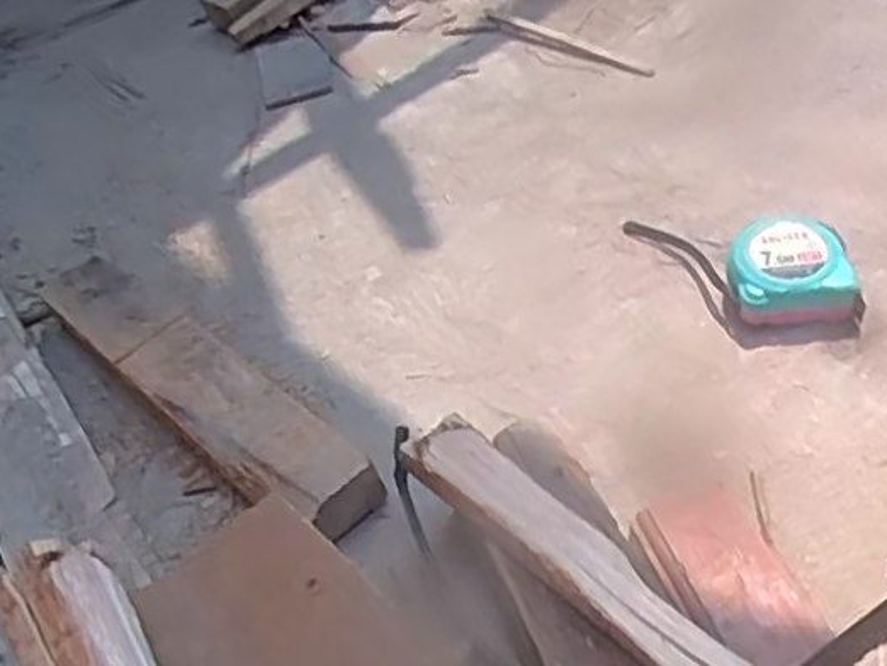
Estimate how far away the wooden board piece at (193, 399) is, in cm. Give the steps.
Endpoints: (59, 274), (359, 521)
Physical span: about 25.4 cm
Span in pixels = sqrt((359 - 59)^2 + (521 - 274)^2) = 389 px
Focal length: about 960 px
Distance from the camera = focal length * physical span / span in pixels = 960 * 25.4 / 389 = 62.7 cm
